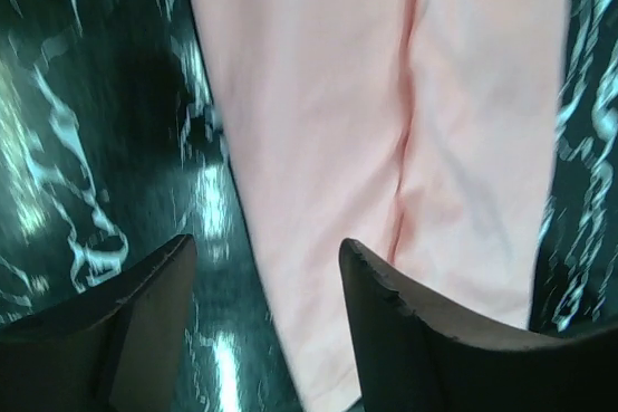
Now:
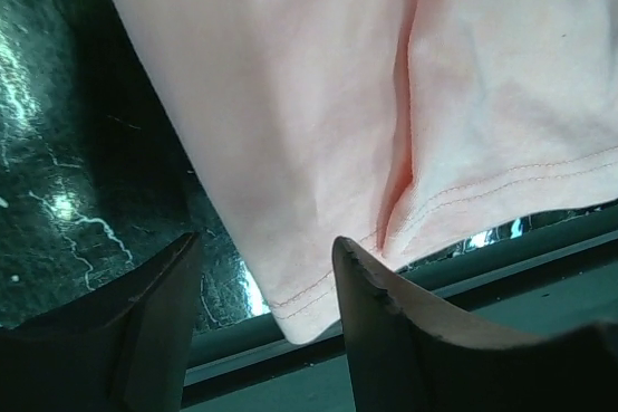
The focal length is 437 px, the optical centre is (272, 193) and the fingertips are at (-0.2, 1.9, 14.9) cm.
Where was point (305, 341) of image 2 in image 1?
out of view
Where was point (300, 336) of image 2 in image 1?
out of view
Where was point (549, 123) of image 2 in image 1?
[475, 292]
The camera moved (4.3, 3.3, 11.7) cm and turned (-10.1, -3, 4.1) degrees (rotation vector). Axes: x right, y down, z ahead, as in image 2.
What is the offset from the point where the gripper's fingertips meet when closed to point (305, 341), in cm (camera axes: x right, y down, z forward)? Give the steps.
In image 1: out of view, so can't triangulate
Depth by eye ≈ 18.2 cm
Right of the camera = (x − centre x) × depth / focal length = (305 − 272) × 18.2 / 437 = 1.4 cm
Down from the camera = (y − centre y) × depth / focal length = (341 − 193) × 18.2 / 437 = 6.2 cm
Offset = (right, down, depth) − fingertips = (1.4, 6.2, 18.2) − (-0.2, 1.9, 14.9) = (1.6, 4.3, 3.3) cm
Between the fingers? no
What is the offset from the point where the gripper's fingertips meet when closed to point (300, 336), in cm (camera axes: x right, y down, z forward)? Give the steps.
In image 1: out of view, so can't triangulate
Depth by eye ≈ 18.0 cm
Right of the camera = (x − centre x) × depth / focal length = (300 − 272) × 18.0 / 437 = 1.2 cm
Down from the camera = (y − centre y) × depth / focal length = (336 − 193) × 18.0 / 437 = 5.9 cm
Offset = (right, down, depth) − fingertips = (1.2, 5.9, 18.0) − (-0.2, 1.9, 14.9) = (1.4, 4.0, 3.1) cm
Between the fingers? no
